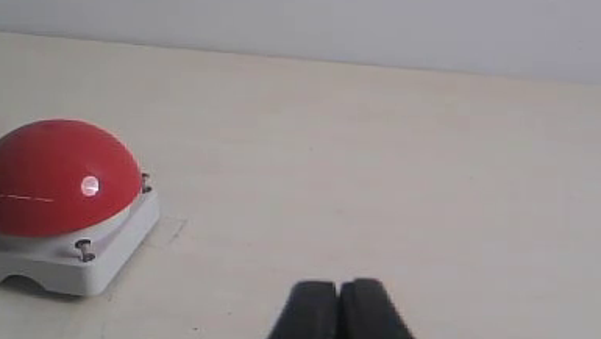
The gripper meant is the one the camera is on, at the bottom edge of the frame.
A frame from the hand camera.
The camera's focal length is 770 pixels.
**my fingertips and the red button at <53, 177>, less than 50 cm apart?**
yes

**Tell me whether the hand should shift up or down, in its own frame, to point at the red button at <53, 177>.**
down

